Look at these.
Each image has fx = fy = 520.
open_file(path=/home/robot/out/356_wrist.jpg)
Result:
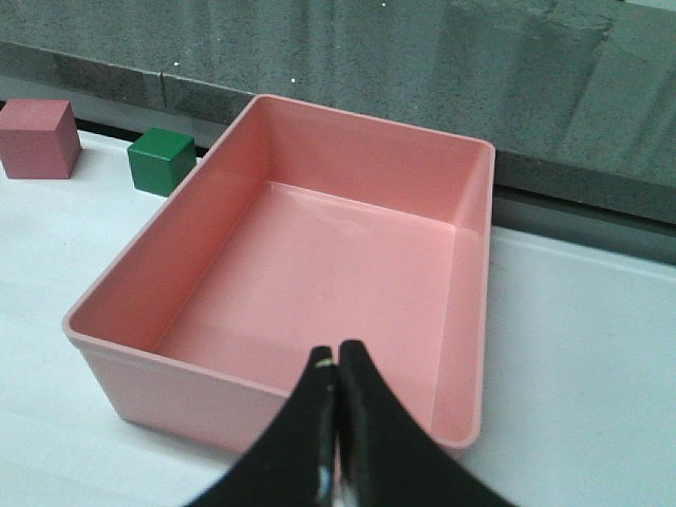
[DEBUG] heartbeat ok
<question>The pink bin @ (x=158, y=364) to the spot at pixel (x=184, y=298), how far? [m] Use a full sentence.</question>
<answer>The actual distance between the pink bin @ (x=158, y=364) and the spot at pixel (x=184, y=298) is close to 0.15 m.</answer>
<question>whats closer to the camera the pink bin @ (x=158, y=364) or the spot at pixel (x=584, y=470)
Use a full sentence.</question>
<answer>Looking at the pink bin @ (x=158, y=364) and the spot at pixel (x=584, y=470), the camera sits closer to the pink bin @ (x=158, y=364).</answer>
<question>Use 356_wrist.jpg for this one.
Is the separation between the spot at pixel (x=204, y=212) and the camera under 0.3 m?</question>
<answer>no</answer>
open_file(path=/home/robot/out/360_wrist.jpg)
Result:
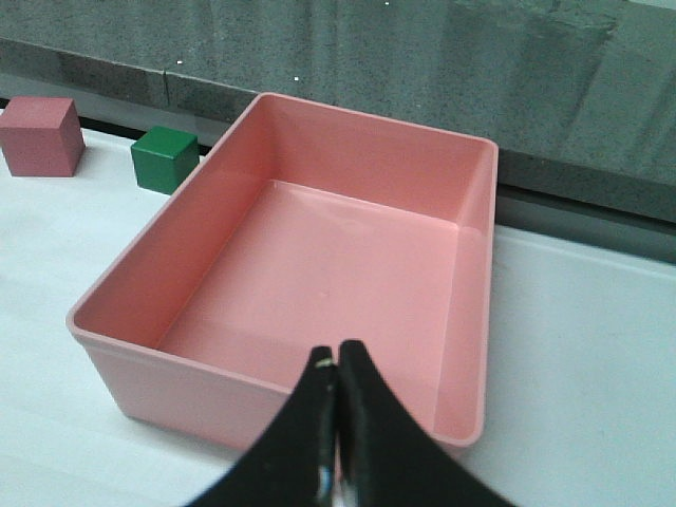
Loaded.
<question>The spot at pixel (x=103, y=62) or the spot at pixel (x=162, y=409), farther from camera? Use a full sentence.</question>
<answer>Between the spot at pixel (x=103, y=62) and the spot at pixel (x=162, y=409), the object deeper in the scene is the spot at pixel (x=103, y=62).</answer>
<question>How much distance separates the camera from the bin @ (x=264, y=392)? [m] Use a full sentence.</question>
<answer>Measured from the camera, the bin @ (x=264, y=392) is 0.28 m away.</answer>
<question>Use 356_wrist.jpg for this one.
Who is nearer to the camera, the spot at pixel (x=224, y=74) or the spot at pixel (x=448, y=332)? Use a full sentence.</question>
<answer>Weighing the spot at pixel (x=224, y=74) against the spot at pixel (x=448, y=332) for camera distance, the nearer is the spot at pixel (x=448, y=332).</answer>
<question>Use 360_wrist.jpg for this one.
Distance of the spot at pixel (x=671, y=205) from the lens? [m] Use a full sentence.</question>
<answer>The z-distance from the camera to the spot at pixel (x=671, y=205) is 0.50 m.</answer>
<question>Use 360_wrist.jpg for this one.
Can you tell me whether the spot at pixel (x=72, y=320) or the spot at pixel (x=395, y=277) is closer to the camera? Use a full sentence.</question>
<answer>Comparing how far the spot at pixel (x=72, y=320) and the spot at pixel (x=395, y=277) are from the camera, the nearer is the spot at pixel (x=72, y=320).</answer>
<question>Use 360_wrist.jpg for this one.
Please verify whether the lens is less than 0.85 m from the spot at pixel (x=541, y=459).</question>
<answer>yes</answer>
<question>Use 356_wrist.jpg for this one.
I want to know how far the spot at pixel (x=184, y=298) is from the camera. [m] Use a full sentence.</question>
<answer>Along the camera's viewing axis, the spot at pixel (x=184, y=298) is 0.44 m out.</answer>
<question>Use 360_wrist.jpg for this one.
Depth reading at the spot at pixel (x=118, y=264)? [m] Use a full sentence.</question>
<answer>Along the camera's viewing axis, the spot at pixel (x=118, y=264) is 0.33 m out.</answer>
